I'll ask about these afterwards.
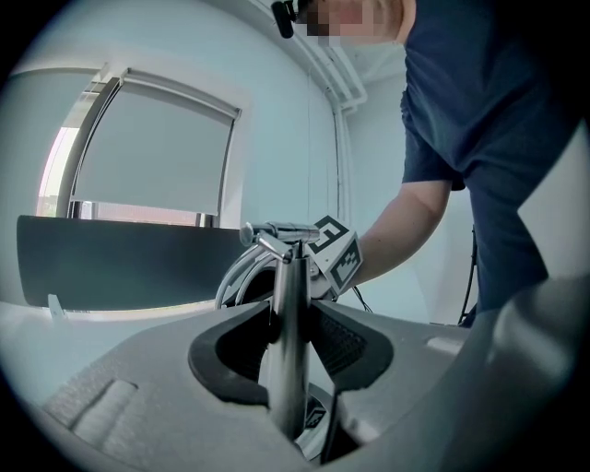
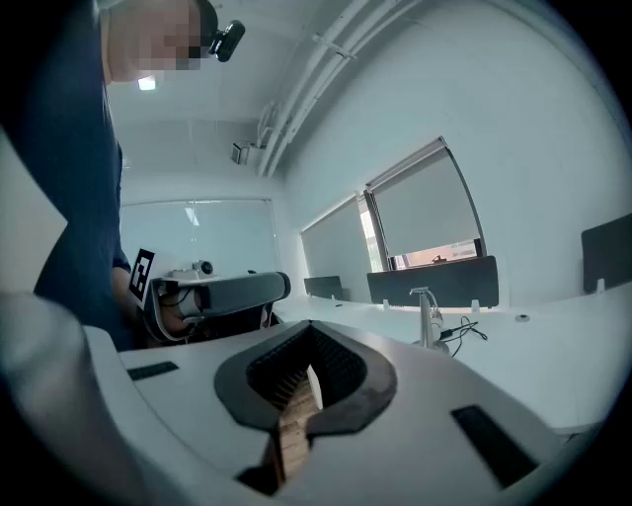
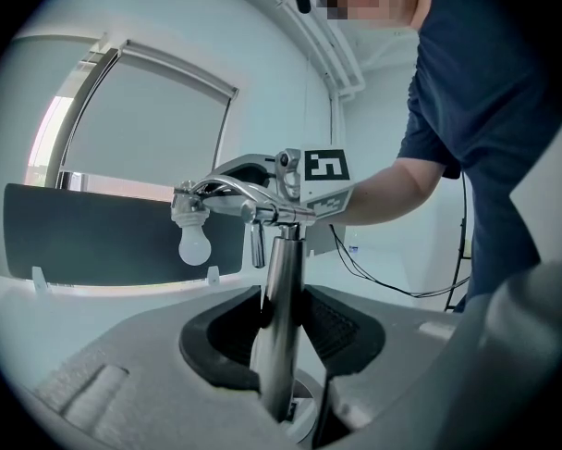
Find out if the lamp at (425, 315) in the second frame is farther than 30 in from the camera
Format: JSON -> {"estimate": false}
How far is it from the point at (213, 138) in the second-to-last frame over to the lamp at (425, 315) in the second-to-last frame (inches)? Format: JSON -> {"estimate_in": 134}
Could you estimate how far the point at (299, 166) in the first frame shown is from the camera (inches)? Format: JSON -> {"estimate_in": 35}
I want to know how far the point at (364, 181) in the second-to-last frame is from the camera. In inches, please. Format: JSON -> {"estimate_in": 48}
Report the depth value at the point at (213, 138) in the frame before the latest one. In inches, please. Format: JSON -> {"estimate_in": 78}
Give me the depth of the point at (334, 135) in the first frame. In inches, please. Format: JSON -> {"estimate_in": 54}
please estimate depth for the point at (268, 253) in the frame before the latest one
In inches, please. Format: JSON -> {"estimate_in": 87}
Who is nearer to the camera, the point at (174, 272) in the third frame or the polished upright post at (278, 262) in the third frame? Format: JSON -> {"estimate": "polished upright post at (278, 262) in the third frame"}
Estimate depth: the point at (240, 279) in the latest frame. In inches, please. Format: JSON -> {"estimate_in": 20}
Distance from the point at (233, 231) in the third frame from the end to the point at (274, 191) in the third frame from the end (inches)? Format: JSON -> {"estimate_in": 15}
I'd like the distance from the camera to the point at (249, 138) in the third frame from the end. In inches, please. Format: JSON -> {"estimate_in": 24}
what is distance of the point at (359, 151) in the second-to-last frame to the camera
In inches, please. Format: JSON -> {"estimate_in": 44}
